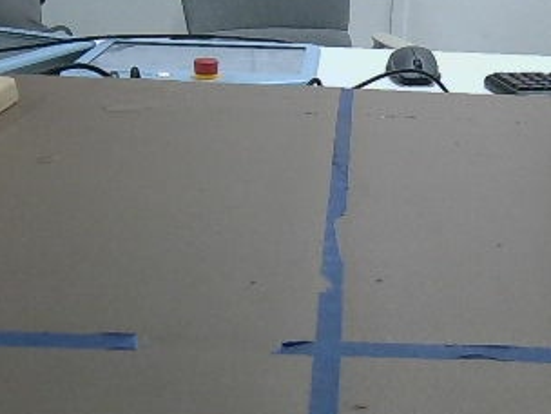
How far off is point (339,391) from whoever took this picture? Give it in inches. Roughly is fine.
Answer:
11
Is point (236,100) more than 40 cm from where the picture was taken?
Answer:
yes
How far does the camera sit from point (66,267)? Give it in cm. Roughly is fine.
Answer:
38
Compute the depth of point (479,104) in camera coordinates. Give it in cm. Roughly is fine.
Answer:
65
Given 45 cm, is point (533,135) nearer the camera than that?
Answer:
no
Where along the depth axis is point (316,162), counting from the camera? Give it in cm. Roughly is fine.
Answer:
51
